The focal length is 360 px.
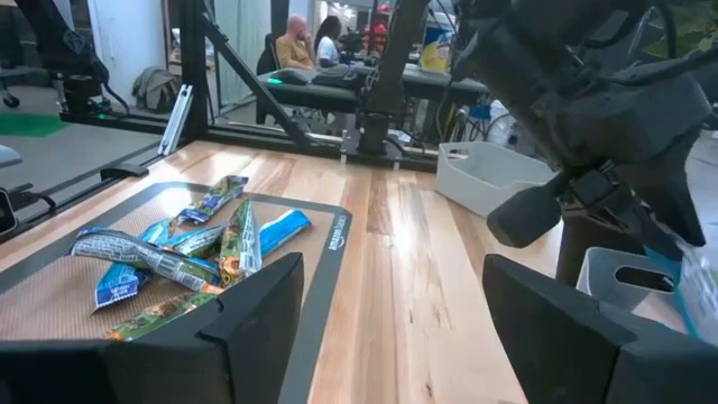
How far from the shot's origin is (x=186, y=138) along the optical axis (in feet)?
2.444

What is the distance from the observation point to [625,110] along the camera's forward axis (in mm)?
204

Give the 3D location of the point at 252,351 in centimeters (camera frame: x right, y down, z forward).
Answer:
(-2.0, 2.8, 6.8)

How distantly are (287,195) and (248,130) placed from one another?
30.3cm

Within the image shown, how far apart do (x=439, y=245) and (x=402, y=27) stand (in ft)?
1.124

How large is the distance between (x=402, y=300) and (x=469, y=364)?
0.291ft

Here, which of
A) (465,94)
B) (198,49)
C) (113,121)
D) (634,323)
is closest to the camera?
(634,323)

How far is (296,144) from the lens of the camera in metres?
0.757

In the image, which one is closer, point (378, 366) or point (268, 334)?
point (268, 334)

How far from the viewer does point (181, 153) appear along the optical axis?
676 millimetres

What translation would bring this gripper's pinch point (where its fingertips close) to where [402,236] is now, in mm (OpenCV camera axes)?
(47, 25, 381)

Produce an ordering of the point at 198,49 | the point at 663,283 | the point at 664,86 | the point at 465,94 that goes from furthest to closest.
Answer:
the point at 465,94
the point at 198,49
the point at 663,283
the point at 664,86

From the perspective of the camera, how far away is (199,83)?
711 mm

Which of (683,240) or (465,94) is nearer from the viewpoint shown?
(683,240)

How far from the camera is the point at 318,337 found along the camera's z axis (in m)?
0.309

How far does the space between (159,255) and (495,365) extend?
305mm

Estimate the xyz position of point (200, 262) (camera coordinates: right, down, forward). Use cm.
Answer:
(-14.7, 5.4, 33.6)

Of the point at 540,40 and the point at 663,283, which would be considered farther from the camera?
the point at 663,283

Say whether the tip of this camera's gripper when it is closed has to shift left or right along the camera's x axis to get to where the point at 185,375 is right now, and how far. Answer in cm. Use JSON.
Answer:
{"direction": "left", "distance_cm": 3.3}

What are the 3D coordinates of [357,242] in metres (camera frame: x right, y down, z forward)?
(-0.002, 0.049, 0.457)

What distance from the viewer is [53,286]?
1.055 feet

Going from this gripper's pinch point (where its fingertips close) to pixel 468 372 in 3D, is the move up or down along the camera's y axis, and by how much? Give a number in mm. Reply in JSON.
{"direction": "down", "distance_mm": 119}

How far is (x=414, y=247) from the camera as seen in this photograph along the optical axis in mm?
466

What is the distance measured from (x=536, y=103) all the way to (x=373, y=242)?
264 mm

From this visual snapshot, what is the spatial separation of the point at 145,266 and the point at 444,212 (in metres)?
0.419

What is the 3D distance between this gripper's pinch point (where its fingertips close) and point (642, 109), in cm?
18.8

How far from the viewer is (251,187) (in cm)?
57.1
